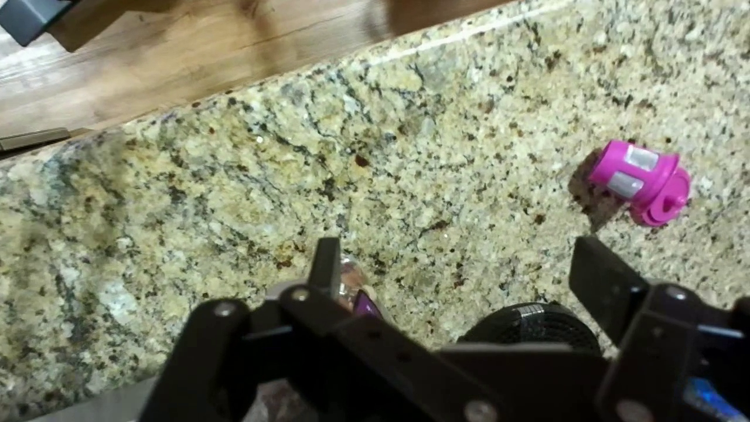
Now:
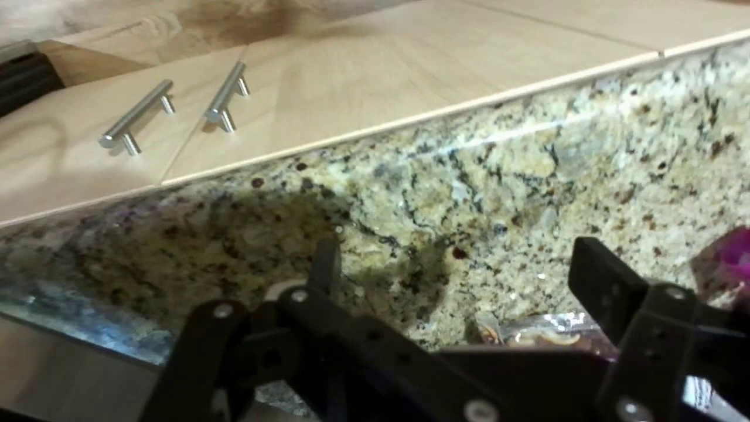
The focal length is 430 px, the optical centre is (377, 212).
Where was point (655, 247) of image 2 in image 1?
[529, 153]
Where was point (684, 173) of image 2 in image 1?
[530, 84]
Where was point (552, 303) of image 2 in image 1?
[454, 210]
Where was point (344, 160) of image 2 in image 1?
[260, 84]
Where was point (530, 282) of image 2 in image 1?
[428, 189]
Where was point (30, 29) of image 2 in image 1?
[62, 120]
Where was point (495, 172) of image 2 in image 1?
[375, 87]
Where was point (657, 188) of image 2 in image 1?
[512, 98]
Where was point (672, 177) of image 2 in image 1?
[522, 88]
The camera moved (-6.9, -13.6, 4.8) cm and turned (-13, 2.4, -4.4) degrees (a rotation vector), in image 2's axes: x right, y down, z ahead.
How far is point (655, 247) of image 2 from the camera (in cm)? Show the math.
Match in image 1: (529, 153)
Lens distortion: small
Corrected for the turn = (529, 153) rotated by (13, -2.4, 4.4) degrees = (525, 62)
Shift in y = 62 − 247 = -185 px
Pixels from centre = 62 − 212 = -150 px
Depth = (focal length × move down − pixels from centre × move ahead) / shift = (430 × (-13.6) − (-150) × 4.8) / (-185) = (-5848 − (-720)) / (-185) = -5128 / (-185) = 27.7 cm
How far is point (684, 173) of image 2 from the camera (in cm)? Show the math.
Match in image 1: (530, 84)
Lens distortion: small
Corrected for the turn = (530, 84) rotated by (13, -2.4, 4.4) degrees = (538, -16)
Shift in y = -16 − 173 = -189 px
Pixels from centre = -16 − 212 = -228 px
Depth = (focal length × move down − pixels from centre × move ahead) / shift = (430 × (-13.6) − (-228) × 4.8) / (-189) = (-5848 − (-1094.4)) / (-189) = -4753.6 / (-189) = 25.2 cm
